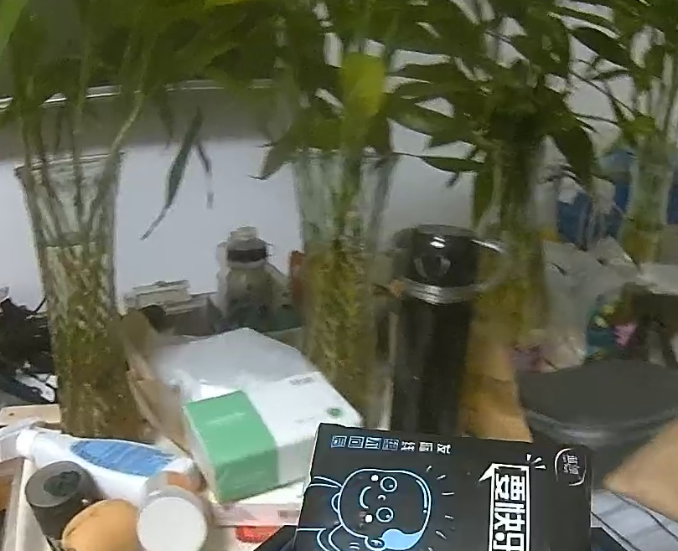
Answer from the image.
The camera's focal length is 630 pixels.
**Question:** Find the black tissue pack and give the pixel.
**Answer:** (443,522)

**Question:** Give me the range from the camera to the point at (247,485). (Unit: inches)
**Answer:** I'd estimate 18.7 in.

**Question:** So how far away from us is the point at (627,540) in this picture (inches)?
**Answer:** Roughly 18.1 in from the viewpoint.

